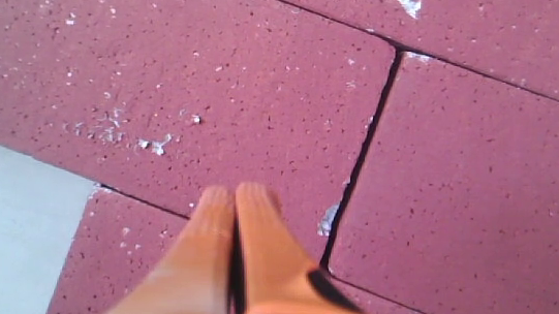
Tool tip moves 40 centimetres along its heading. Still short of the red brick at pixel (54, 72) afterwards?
Nope.
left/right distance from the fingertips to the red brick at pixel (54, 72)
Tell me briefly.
My estimate is 9.4 centimetres left.
